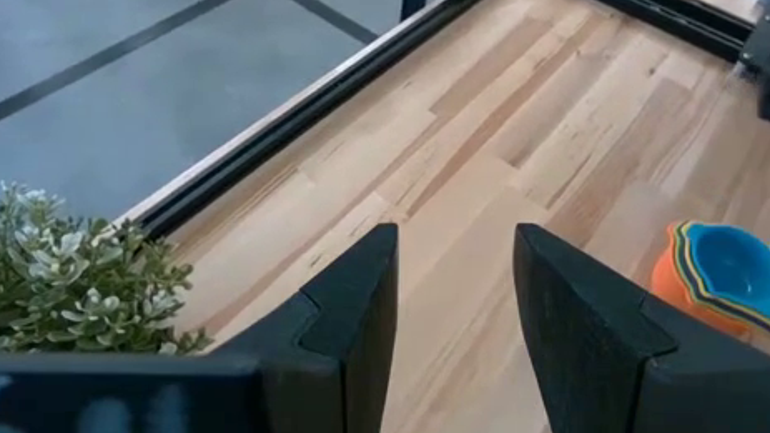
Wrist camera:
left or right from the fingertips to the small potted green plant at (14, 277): left
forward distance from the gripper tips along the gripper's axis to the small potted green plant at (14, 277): 7cm
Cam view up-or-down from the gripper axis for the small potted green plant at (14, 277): down
